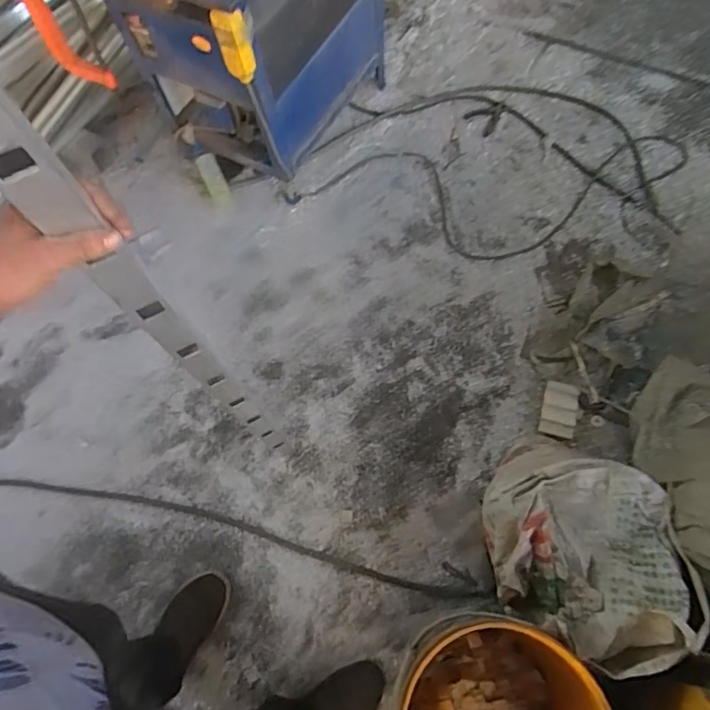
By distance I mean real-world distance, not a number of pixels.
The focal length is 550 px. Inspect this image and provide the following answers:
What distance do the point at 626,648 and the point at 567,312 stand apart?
0.742 metres

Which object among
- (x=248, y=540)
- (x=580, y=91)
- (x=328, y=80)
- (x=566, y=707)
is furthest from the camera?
(x=580, y=91)

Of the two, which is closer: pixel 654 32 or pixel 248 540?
pixel 248 540

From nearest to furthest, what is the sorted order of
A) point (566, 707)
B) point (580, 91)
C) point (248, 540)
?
point (566, 707) → point (248, 540) → point (580, 91)

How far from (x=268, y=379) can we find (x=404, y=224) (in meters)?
0.546

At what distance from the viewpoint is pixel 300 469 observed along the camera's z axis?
1246mm

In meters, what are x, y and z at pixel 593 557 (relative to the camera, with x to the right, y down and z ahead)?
(0.402, 0.341, 0.932)

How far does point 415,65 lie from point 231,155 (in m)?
0.615

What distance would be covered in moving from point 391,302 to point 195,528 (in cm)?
69.9

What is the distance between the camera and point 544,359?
128.3 centimetres

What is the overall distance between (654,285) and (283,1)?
1.100 meters

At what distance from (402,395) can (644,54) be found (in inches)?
48.42

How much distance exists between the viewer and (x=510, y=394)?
4.169 feet

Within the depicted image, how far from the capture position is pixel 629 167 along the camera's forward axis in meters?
1.462

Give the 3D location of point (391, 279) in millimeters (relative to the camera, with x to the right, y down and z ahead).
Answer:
(93, -194, 1410)

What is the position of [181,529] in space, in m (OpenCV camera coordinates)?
(-0.382, 0.383, 1.219)

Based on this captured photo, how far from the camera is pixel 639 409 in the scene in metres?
1.145

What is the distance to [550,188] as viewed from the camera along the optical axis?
1.477m

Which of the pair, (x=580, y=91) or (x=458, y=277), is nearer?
(x=458, y=277)

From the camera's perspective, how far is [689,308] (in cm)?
129.3

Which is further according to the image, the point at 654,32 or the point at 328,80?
the point at 654,32

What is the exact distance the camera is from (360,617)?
1129 millimetres

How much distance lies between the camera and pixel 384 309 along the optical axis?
54.31 inches
